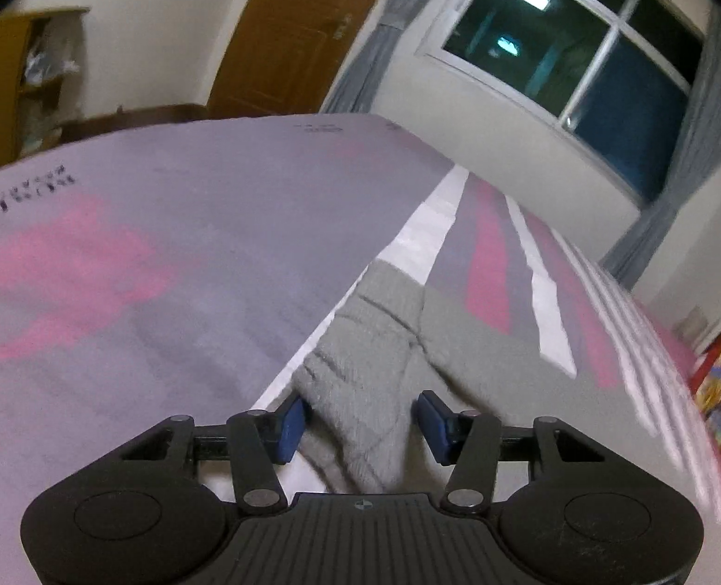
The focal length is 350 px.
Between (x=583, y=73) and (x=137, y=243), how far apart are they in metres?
2.219

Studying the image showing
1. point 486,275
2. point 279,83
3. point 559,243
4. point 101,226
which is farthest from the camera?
point 279,83

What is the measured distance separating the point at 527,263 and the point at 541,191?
1474 millimetres

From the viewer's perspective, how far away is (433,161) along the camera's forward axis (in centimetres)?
89.3

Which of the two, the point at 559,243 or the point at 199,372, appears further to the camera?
the point at 559,243

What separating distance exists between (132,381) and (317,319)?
11.3 cm

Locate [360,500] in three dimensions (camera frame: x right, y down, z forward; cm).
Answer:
(0.0, 4.1, 6.0)

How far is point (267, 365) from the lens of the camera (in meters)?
0.167

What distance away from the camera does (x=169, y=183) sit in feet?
0.816

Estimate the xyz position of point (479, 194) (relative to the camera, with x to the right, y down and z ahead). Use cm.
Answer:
(31.1, -26.2, 85.3)

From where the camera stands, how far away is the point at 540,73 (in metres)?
1.468

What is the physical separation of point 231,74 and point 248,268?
2.230m

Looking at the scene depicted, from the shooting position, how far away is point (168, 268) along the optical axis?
7.28 inches

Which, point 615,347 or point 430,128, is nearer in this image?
point 615,347

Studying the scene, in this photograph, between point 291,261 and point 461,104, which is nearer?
point 291,261

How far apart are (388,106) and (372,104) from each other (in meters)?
0.089

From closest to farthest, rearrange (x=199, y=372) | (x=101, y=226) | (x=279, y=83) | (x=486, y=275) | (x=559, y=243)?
(x=199, y=372)
(x=101, y=226)
(x=486, y=275)
(x=559, y=243)
(x=279, y=83)

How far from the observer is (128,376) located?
0.428 ft

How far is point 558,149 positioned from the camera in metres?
1.591

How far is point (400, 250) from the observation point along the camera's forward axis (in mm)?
340

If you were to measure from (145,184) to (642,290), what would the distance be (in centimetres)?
248.0

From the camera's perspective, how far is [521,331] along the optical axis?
0.341 m

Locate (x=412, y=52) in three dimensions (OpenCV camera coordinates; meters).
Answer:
(0.274, -1.323, 1.557)
